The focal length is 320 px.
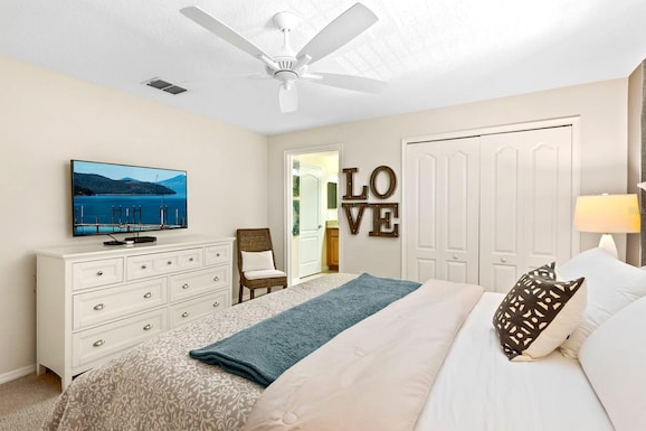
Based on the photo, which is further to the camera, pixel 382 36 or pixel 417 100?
pixel 417 100

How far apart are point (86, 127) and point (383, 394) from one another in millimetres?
3221

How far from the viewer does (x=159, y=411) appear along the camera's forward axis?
3.73 ft

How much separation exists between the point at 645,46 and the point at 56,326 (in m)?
4.66

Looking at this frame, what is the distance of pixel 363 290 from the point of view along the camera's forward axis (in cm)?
238

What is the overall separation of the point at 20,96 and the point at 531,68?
4.05 metres

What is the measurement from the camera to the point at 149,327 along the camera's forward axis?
281cm

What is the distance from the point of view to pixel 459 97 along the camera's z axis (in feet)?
11.0

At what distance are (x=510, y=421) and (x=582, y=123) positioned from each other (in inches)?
123

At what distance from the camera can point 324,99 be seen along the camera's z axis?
3.30m

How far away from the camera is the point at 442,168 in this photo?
367cm

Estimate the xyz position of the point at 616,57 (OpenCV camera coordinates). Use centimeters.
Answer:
(220, -119, 250)

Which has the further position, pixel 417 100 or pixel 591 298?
pixel 417 100

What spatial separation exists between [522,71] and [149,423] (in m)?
3.36

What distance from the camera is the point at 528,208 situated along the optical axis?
3278 millimetres

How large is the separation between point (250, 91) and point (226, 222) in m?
1.87

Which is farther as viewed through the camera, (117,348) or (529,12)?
(117,348)

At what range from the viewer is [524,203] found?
329cm

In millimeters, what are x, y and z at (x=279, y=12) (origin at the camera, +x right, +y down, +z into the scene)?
(-248, -1152, 1811)

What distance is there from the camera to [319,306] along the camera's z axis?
6.49 feet

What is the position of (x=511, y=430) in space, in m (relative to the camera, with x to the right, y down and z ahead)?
(0.52, 0.60, 0.93)

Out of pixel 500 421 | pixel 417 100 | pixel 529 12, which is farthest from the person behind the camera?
pixel 417 100

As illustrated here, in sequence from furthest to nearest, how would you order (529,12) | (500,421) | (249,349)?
(529,12), (249,349), (500,421)
